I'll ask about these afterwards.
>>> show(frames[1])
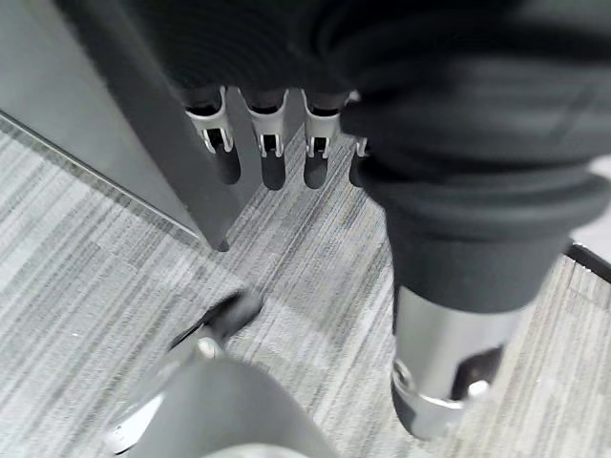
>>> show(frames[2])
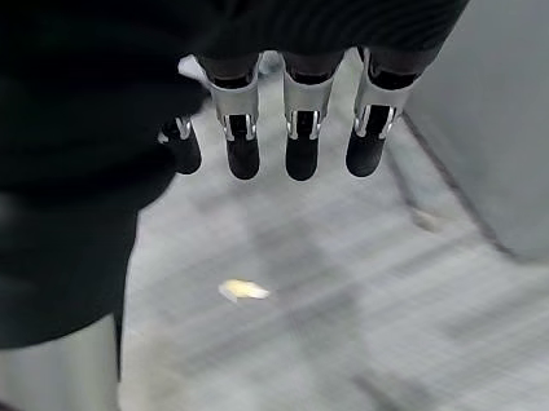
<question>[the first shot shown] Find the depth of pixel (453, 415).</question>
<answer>Around 10.7 centimetres.</answer>
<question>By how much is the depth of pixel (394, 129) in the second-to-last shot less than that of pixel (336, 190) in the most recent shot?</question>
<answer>72.7 centimetres.</answer>
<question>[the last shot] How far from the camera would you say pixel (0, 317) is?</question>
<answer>Around 6.0 centimetres.</answer>
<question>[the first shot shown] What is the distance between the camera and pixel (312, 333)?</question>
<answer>Around 62.0 centimetres.</answer>
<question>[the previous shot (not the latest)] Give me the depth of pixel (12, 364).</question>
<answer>Around 55.4 centimetres.</answer>
